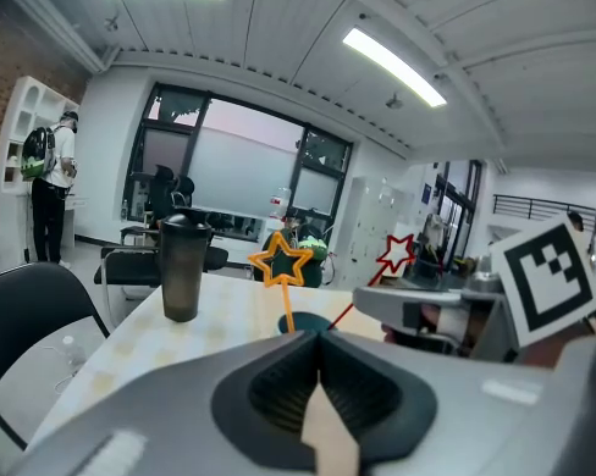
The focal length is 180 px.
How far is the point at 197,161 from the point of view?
2.568 m

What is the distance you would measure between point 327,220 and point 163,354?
324.0 cm

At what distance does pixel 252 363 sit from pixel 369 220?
2.956 metres

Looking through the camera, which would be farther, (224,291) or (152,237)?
(152,237)

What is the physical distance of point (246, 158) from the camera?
2.774 meters

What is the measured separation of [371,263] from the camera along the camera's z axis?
2954mm

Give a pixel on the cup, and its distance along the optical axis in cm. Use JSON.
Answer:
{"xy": [307, 322], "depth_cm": 23.7}

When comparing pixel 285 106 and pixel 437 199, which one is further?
pixel 437 199

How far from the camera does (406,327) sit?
12.5cm

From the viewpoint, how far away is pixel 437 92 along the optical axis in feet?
3.998

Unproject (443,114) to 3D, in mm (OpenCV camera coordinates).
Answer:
(1984, -1753, 1825)

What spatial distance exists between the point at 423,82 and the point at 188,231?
215.1 centimetres

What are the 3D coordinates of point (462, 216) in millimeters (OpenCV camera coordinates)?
(5177, -705, 4556)

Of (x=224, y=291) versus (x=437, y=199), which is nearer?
(x=224, y=291)

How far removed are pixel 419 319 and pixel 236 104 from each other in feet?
11.238

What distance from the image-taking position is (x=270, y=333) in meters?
0.350

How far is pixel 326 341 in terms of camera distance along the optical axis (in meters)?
0.096

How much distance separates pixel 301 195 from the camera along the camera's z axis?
10.287 feet
